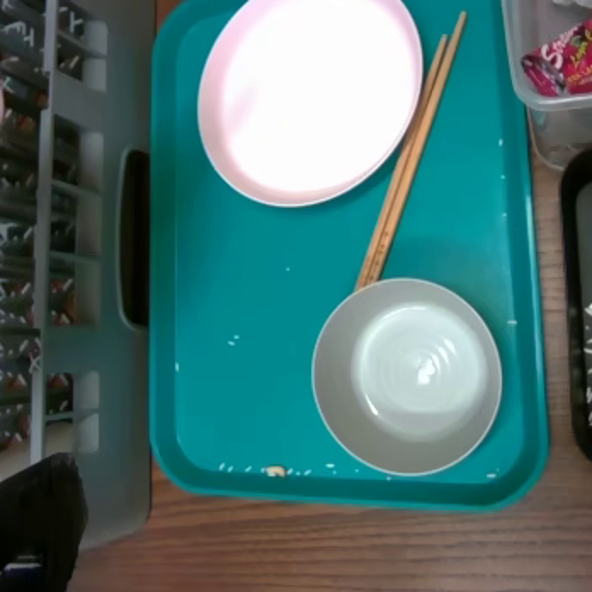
Q1. Relative to the gripper, is the chopstick at (409,160) on the left?
A1. no

Q2. Would the chopstick at (409,160) remain out ahead of the end effector after it moves 100 mm forward?
A2. yes

Q3. Can you see if the white bowl at (405,356) is left of the fingertips?
A3. no

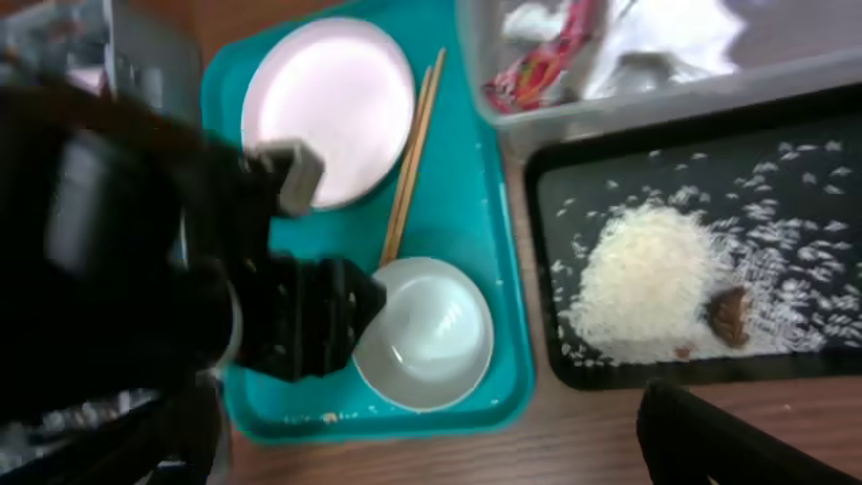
Q4. Would the chopstick at (433,74) remain out ahead of the end effector after it moves 500 mm forward?
A4. no

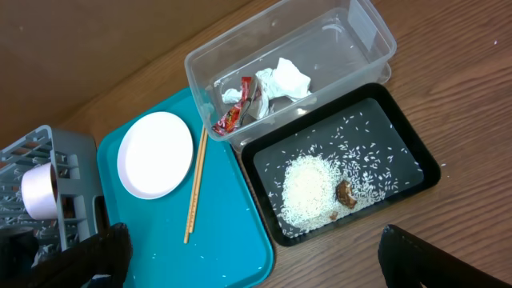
Q5. Would the chopstick at (200,160) remain out ahead of the end effector after it moves 200 mm forward?
A5. yes

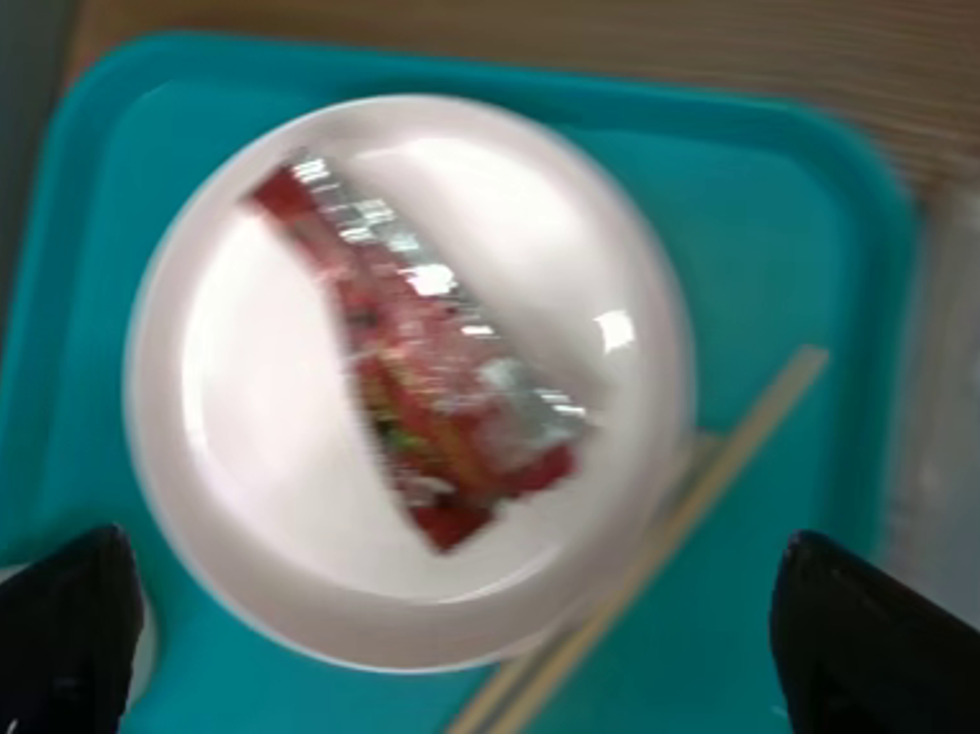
Q6. Would the chopstick at (547,665) remain out ahead of the end effector after it moves 100 mm forward?
A6. yes

